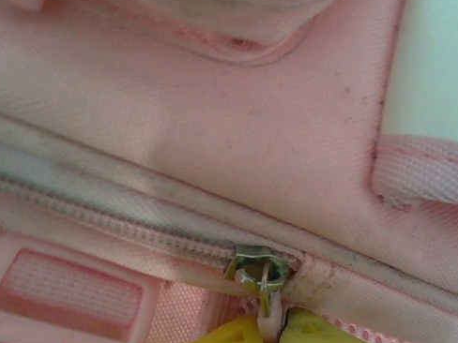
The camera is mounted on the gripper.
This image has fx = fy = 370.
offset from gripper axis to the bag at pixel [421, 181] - right by 1.1 inches, up by 1.7 inches
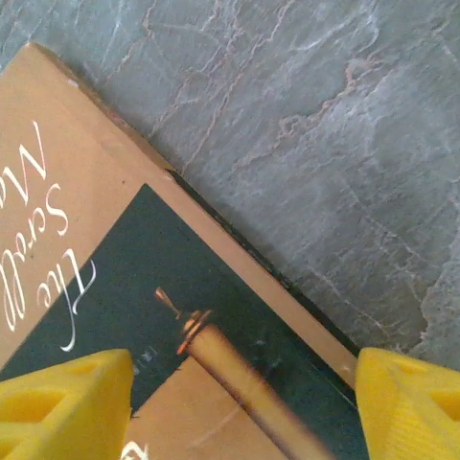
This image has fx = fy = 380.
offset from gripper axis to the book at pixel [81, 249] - left by 2.0 inches, up by 0.6 inches
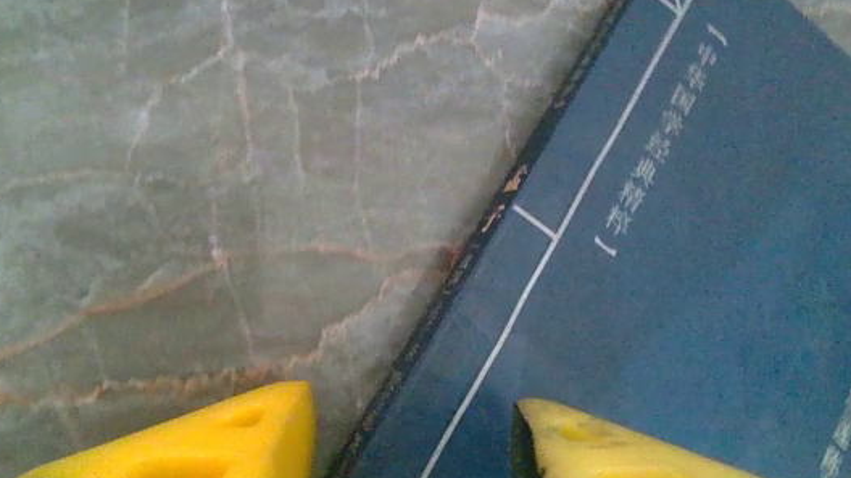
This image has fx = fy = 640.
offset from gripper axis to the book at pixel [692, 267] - right by 1.9 inches, up by 0.5 inches
